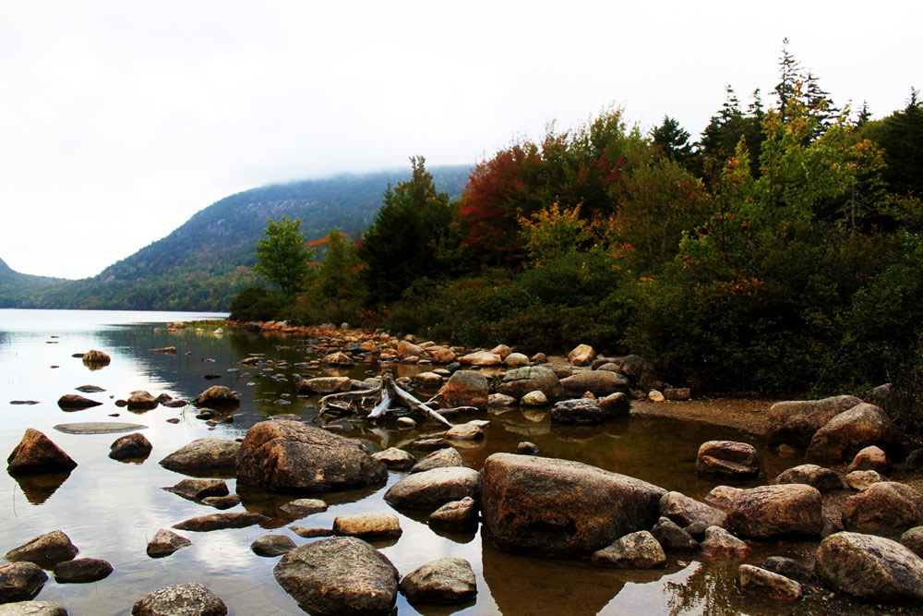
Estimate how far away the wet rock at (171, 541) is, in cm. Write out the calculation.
Edges: (147, 555), (184, 537)
Physical size ≈ 35.5 cm
Apparent size = √((184 - 147)² + (555 - 537)²) = 41 px
Focal length ≈ 560 px
Distance from the camera = focal length · physical size / apparent size = 560 · 35.5 / 41 = 484.9 cm
